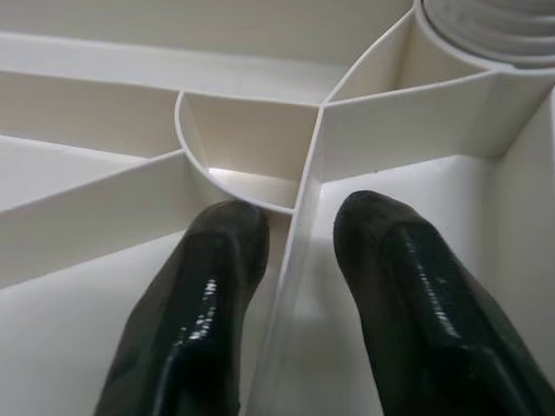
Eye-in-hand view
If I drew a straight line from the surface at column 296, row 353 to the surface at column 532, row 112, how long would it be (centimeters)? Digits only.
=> 8
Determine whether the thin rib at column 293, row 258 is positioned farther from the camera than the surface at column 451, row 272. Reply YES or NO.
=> YES
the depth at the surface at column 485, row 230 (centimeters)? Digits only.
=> 12
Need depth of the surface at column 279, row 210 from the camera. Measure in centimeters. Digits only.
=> 10
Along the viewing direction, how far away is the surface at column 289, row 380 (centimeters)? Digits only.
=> 10
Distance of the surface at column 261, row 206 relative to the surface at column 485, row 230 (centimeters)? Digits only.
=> 6
